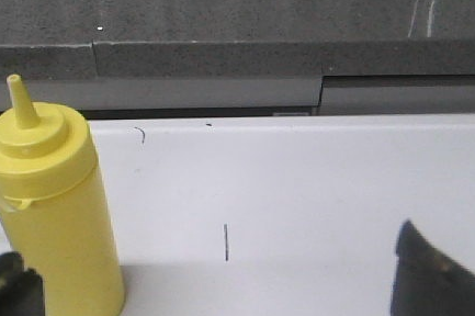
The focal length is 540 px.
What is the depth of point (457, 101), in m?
0.56
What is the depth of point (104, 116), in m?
0.58
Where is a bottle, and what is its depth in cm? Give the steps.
Location: (36, 159)
Edges: (5, 230), (101, 179)
Apparent size = sqrt((101 - 5)**2 + (230 - 179)**2) = 109 px
Real size ~ 5.9 cm
Depth = focal length * real size / apparent size = 540 * 5.9 / 109 = 29.2 cm
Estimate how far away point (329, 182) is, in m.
0.49
